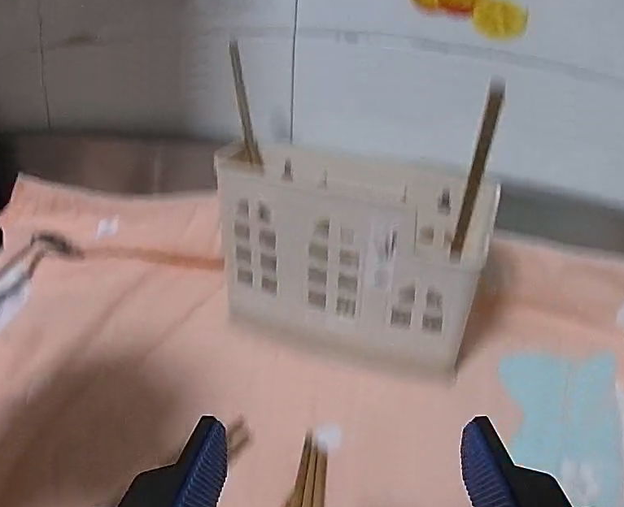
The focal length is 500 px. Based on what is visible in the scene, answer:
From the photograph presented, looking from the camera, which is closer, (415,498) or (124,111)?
(415,498)

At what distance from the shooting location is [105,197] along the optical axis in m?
0.54

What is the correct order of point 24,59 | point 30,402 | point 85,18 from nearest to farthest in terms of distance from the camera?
point 30,402, point 85,18, point 24,59

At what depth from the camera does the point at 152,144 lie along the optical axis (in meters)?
0.49

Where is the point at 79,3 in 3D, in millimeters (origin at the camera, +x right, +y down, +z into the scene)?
(-261, -284, 467)

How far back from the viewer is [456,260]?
0.31 meters

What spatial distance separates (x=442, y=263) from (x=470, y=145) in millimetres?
159

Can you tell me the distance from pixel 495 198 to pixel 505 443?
0.17m

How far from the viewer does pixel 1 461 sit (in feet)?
0.89

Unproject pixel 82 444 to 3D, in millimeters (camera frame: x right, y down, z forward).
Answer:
(-156, 124, 293)

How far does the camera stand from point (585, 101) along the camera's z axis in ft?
1.19

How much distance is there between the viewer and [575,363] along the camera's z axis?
0.38m

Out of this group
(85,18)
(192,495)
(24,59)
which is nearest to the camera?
(192,495)

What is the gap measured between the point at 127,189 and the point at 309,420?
1.120 feet

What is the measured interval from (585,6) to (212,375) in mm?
417

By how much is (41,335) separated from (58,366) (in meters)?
0.05

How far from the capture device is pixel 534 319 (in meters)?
0.42

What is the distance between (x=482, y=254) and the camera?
311 millimetres

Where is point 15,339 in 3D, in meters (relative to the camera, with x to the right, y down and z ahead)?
(-0.262, 0.069, 0.381)

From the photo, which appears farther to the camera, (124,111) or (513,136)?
(124,111)

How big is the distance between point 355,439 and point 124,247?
1.035 feet

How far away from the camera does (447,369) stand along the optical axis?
0.35 m

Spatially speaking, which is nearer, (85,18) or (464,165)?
(464,165)
